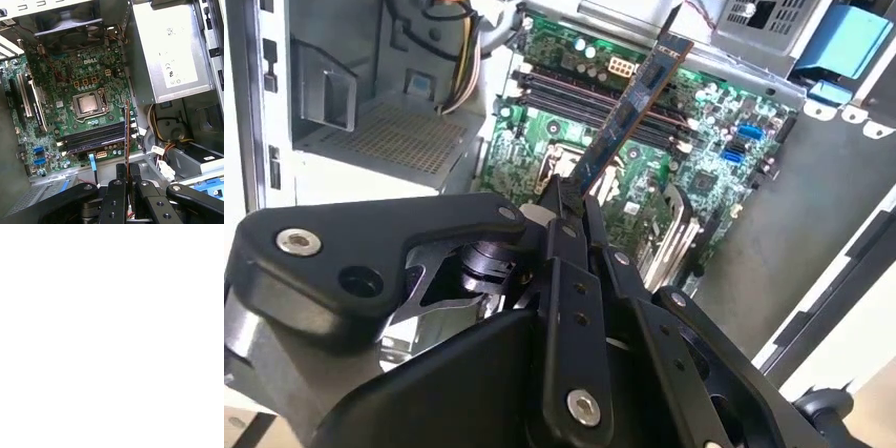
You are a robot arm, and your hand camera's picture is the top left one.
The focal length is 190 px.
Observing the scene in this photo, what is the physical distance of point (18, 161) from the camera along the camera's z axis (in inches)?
14.08

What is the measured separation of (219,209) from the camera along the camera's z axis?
0.085 metres

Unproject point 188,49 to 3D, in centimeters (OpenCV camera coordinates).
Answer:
(9.9, -8.1, 23.7)

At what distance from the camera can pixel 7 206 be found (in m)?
0.293

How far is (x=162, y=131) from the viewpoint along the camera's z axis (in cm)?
39.3

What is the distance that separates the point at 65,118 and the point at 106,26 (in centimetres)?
19.1

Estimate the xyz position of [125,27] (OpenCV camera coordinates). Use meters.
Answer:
(0.022, -0.136, 0.299)

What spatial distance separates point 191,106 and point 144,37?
180 mm

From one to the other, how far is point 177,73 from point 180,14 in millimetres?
76

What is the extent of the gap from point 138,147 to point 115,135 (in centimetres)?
5.7

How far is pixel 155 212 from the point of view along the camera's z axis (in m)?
0.082

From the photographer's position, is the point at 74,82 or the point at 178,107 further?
the point at 178,107

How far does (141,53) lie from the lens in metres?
0.249

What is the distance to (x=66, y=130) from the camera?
0.376 m

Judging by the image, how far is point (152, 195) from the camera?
0.101 metres

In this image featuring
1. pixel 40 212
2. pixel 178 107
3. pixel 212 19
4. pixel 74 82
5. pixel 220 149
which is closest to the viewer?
pixel 40 212

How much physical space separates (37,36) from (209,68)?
0.225 meters

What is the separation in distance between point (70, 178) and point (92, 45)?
26.3 centimetres

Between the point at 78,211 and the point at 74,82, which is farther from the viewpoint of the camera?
the point at 74,82

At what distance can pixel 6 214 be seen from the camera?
0.284 meters

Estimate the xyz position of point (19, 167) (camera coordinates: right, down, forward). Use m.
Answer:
(-0.181, 0.108, 0.357)

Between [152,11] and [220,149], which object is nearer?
[152,11]

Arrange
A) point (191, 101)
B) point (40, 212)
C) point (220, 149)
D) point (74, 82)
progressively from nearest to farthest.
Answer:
point (40, 212) → point (220, 149) → point (191, 101) → point (74, 82)
